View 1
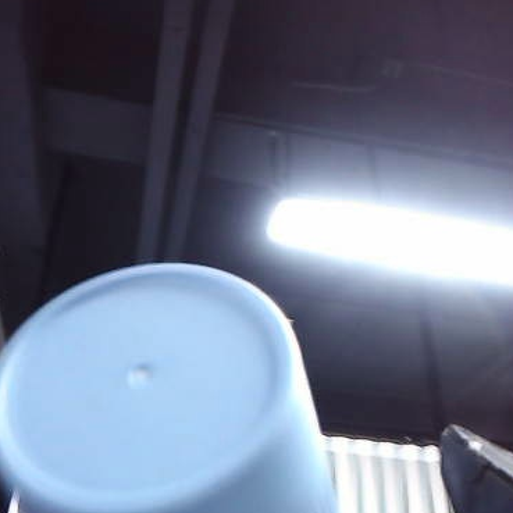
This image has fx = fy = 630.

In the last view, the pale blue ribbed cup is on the left.
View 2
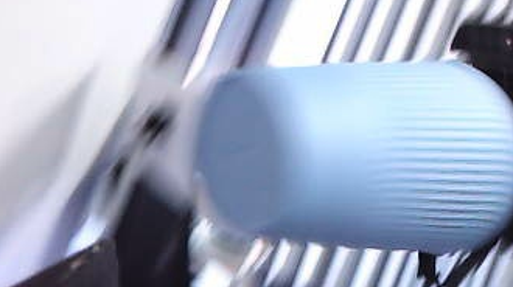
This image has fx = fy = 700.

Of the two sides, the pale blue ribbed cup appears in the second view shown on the right.
